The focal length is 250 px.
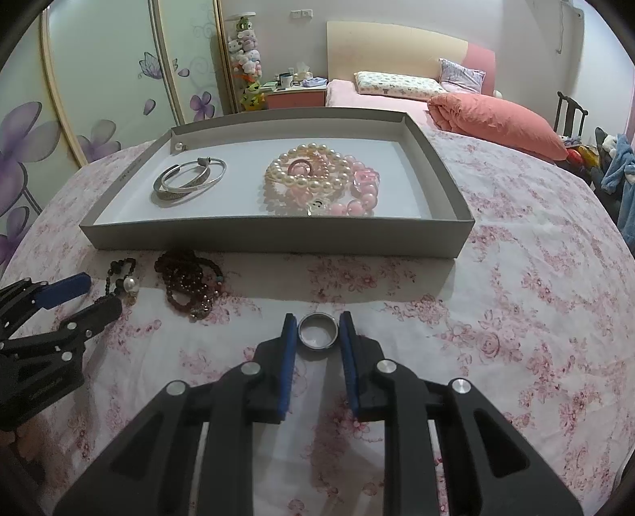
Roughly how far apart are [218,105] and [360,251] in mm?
2136

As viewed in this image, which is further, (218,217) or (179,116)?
(179,116)

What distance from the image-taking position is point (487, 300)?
0.131m

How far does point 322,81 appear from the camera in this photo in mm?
1574

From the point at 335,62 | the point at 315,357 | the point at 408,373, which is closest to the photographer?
the point at 408,373

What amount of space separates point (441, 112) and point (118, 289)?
57.65 inches

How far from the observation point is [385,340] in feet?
0.401

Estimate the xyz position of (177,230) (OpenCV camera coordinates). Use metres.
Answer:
(-0.094, -0.019, 0.147)

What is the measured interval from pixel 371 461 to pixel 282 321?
88 millimetres

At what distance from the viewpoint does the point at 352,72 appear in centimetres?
158.6

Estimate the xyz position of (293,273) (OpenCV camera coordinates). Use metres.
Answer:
(-0.015, 0.009, 0.153)

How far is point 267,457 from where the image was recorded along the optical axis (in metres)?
0.086

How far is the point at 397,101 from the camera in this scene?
1.295m

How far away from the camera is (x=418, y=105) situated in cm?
126.6

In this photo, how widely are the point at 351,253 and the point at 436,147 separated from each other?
0.215m

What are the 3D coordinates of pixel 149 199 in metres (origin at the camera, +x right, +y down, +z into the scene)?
(-0.183, -0.064, 0.219)

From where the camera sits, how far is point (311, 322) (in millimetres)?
129

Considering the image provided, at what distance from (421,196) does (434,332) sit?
0.122 metres

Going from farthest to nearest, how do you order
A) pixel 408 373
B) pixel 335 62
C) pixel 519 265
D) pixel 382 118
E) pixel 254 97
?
pixel 254 97 → pixel 335 62 → pixel 382 118 → pixel 519 265 → pixel 408 373

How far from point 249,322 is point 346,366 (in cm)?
6.7

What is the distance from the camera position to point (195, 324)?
0.131m

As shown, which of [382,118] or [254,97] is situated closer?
[382,118]

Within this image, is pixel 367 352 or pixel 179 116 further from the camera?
pixel 179 116
